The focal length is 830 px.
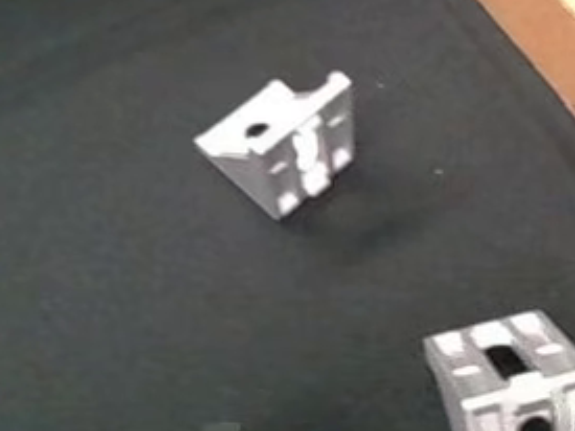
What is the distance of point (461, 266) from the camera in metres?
0.25

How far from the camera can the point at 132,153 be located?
276 mm

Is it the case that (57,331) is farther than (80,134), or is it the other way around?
(80,134)

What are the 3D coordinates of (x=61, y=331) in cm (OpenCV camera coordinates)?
(-6.5, 3.3, 24.8)

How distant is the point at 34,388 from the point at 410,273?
4.43 inches

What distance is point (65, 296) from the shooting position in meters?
0.25

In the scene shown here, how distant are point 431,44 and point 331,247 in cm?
8.6

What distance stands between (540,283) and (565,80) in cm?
6.9

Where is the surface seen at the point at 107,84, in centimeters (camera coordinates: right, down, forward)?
(-6.2, -4.6, 29.0)

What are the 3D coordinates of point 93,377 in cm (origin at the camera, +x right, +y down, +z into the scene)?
(-5.4, 4.5, 24.1)

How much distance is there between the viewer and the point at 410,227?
9.97 inches

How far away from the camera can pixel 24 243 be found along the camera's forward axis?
0.26 meters

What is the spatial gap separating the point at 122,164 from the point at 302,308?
0.08 meters

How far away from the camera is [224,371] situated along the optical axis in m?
0.24

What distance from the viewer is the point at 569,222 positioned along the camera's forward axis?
0.816 feet

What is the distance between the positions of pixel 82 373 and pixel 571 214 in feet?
0.50

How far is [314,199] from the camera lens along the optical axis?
261mm

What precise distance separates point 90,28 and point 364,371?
162 millimetres

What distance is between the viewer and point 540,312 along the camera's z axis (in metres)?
0.23

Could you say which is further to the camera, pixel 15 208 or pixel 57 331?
pixel 15 208
